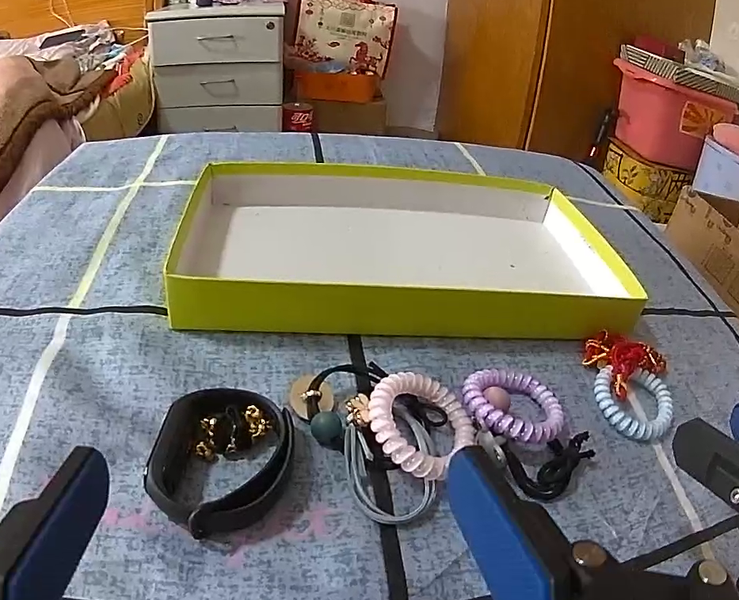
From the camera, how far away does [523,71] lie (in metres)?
1.084

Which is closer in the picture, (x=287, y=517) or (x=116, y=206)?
(x=287, y=517)

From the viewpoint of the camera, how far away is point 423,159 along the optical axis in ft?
1.479

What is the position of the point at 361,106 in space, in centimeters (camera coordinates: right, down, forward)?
(-0.8, -67.2, 160.9)

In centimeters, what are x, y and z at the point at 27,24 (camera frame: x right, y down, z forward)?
(-121.2, -107.7, 127.2)

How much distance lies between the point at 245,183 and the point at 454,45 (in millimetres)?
1536

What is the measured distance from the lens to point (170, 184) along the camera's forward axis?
14.43 inches

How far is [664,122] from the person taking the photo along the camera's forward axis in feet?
3.024

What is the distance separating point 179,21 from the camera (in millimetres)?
1112

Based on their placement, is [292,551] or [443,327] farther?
[443,327]

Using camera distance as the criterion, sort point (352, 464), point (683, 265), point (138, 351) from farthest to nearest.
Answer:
point (683, 265)
point (138, 351)
point (352, 464)

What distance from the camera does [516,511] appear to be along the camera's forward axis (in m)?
0.087

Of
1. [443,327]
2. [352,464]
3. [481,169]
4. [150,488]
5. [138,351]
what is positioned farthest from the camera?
[481,169]

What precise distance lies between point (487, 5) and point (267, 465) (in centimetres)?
148.1

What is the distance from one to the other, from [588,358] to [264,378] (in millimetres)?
176

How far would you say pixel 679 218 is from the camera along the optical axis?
72.0cm

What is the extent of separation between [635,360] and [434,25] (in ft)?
5.799

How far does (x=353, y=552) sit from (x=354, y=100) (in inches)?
64.50

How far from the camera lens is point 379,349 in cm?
24.4

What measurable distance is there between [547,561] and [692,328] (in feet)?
1.021

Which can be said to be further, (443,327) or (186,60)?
(186,60)

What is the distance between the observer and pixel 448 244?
333 millimetres

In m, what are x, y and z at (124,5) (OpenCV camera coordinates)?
(-0.800, -1.060, 1.327)
